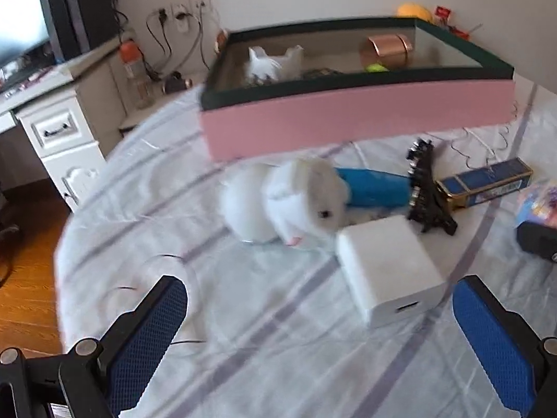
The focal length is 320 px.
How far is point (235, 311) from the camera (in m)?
0.149
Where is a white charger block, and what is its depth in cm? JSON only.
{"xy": [392, 278], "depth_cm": 13.8}
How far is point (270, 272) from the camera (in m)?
0.168
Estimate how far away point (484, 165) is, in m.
0.227
